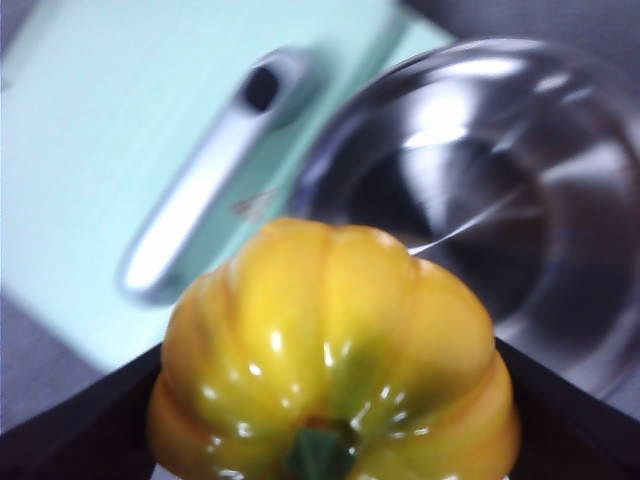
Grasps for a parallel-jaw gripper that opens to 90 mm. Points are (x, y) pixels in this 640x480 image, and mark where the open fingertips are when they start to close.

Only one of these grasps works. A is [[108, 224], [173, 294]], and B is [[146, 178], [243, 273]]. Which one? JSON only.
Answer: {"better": "B", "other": "off_balance"}

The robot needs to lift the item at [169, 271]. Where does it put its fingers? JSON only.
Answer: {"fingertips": [[192, 139], [258, 215]]}

